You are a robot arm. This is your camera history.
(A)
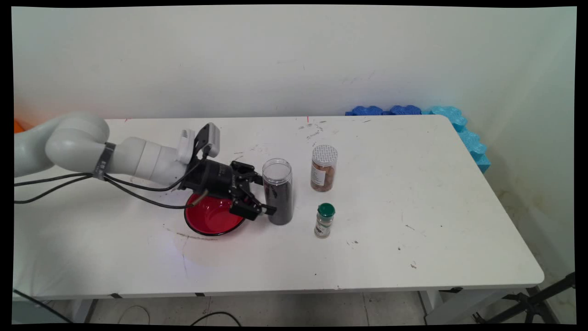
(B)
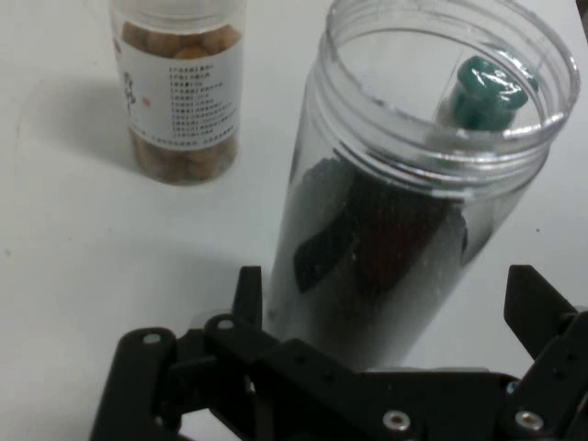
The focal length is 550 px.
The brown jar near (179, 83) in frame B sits 26 cm from the camera.
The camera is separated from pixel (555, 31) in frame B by 47 cm.
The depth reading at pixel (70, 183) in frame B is 32 cm.
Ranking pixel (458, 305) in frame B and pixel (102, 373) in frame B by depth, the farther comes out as pixel (458, 305) in frame B.
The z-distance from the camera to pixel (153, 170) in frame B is 32 cm.
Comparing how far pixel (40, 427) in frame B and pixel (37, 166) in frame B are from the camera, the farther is pixel (37, 166) in frame B.
